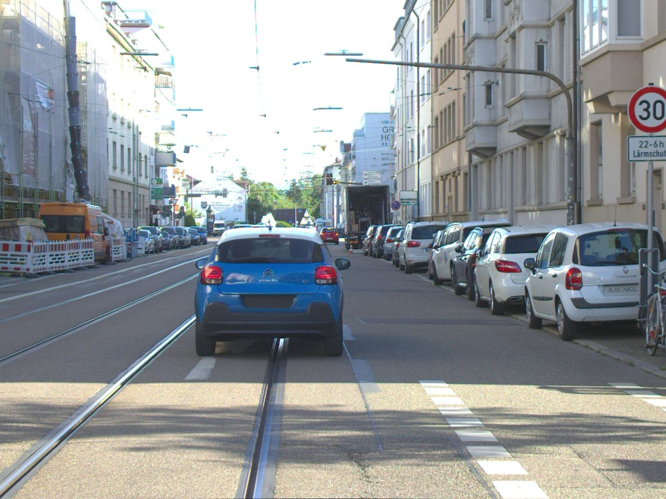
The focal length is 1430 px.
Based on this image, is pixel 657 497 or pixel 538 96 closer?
pixel 657 497

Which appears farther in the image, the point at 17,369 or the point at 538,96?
the point at 538,96

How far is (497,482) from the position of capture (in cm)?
820

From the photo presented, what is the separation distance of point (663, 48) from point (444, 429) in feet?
70.9

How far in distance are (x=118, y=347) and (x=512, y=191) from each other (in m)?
37.9

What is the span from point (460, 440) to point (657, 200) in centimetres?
2205

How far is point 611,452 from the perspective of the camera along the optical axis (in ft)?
30.8

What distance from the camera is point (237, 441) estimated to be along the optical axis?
983 cm

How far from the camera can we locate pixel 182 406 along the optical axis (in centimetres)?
1172

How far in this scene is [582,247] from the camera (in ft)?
63.9

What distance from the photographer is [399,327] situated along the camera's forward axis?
66.9ft

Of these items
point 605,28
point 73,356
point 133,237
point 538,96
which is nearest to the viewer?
point 73,356

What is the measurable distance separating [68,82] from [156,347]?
46559 millimetres

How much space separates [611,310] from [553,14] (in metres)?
24.7

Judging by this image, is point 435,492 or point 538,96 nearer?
point 435,492

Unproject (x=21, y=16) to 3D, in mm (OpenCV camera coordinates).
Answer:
(-11714, -8713, 53411)

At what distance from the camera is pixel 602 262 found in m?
19.1

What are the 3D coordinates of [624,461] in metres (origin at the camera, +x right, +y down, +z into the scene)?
(1.85, 1.33, 9.05)

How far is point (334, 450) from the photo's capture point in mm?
9565

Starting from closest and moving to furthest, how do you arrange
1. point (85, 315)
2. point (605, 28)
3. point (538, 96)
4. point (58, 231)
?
point (85, 315) → point (605, 28) → point (538, 96) → point (58, 231)

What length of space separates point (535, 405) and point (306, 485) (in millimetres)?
4006

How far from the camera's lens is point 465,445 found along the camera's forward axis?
969 cm

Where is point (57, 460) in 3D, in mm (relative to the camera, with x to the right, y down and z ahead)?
(-1767, 1344, 9114)
